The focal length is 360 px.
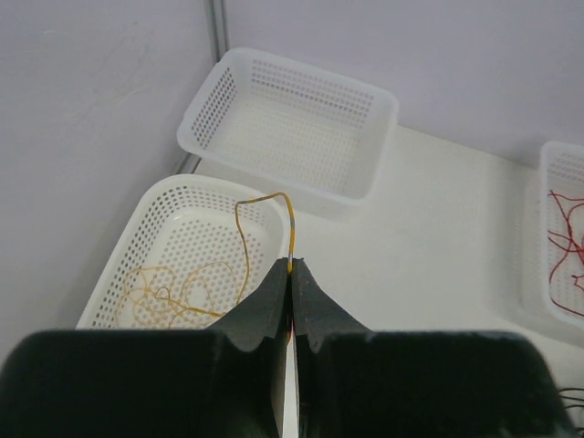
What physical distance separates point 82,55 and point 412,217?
0.579 meters

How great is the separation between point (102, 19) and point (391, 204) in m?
0.540

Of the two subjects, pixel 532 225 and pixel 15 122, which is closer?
pixel 15 122

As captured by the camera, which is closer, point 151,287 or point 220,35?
point 151,287

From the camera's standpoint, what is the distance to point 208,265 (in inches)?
24.00

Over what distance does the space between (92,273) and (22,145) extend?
0.259 meters

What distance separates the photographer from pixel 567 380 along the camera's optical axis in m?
0.566

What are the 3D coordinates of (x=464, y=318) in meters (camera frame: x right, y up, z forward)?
(0.310, -0.157, 0.601)

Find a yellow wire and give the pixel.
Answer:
(292, 229)

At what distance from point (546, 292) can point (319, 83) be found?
531mm

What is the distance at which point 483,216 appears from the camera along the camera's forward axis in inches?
27.02

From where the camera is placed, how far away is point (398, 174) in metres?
0.715

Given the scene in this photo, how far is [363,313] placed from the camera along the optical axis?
595mm

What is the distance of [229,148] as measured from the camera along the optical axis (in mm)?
717

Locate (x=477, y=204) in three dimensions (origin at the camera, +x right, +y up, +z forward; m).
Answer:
(0.387, 0.043, 0.696)

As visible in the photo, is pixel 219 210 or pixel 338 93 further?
pixel 338 93

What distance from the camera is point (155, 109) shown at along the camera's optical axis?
60.8 cm

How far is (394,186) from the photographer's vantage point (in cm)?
70.3
